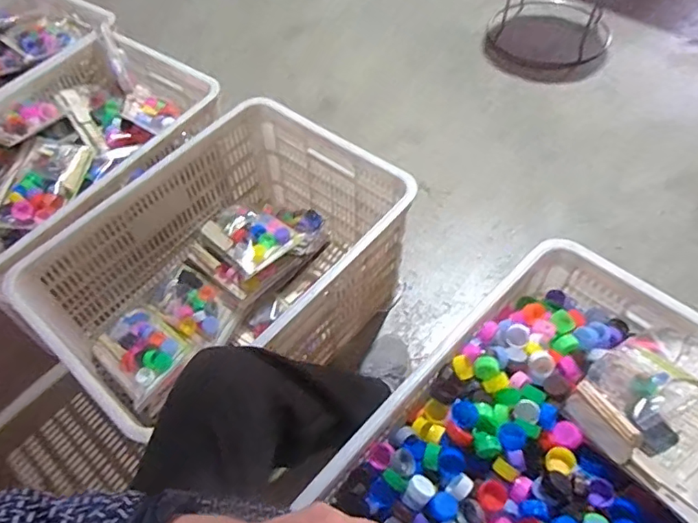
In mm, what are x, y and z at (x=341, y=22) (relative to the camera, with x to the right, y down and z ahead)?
(-27, -746, 1692)

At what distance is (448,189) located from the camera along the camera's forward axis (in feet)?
4.342

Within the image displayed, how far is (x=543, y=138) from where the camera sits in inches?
54.35

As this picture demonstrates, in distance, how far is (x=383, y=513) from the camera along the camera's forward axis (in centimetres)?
68.4

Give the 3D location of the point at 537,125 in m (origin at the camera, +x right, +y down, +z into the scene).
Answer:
(0.470, -0.341, 1.409)

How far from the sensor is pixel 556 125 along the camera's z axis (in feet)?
4.595

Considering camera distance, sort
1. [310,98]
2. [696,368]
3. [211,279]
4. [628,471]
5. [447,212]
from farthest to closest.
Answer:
[310,98] > [447,212] > [211,279] > [696,368] > [628,471]

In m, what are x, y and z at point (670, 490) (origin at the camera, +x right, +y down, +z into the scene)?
(0.348, 0.250, 0.626)

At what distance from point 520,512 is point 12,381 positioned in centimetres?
95.1

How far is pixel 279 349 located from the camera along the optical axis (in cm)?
82.8

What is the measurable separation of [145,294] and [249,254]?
27.1cm

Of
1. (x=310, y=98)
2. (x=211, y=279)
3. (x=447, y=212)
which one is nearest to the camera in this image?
(x=211, y=279)

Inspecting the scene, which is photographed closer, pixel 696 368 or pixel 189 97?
pixel 696 368

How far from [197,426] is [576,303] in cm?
60.9

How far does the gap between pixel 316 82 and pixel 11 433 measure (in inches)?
45.82

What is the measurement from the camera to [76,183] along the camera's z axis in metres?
0.951

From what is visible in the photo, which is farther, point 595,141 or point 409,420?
point 595,141

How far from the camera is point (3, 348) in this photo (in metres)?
1.055

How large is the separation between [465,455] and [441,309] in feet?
1.455

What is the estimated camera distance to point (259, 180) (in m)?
1.173

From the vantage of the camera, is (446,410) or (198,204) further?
(198,204)

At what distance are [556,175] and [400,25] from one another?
735 millimetres

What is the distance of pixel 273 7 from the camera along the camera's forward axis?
170.6cm
